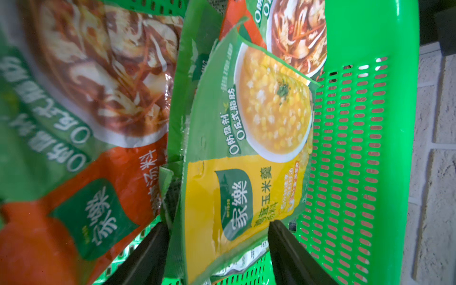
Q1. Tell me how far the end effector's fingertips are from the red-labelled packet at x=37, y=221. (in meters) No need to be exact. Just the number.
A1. 0.08

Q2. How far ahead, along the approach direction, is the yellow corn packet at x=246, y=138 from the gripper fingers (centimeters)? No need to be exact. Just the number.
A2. 2

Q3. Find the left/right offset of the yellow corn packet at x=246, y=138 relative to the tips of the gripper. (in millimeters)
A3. right 14

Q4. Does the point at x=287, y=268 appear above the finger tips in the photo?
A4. no

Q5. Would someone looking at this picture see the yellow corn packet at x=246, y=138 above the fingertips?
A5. yes

